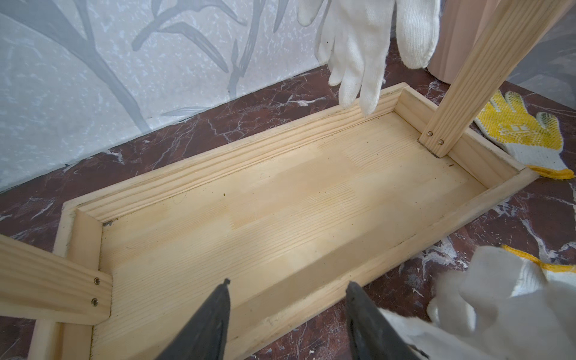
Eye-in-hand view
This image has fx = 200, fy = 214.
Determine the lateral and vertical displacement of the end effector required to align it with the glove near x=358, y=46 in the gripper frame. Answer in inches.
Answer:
To line the gripper up with the glove near x=358, y=46 in its own frame, it should move 2.6 inches to the right and 4.2 inches up.
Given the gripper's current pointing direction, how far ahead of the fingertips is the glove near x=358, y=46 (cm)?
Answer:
15.3 centimetres from the fingertips.
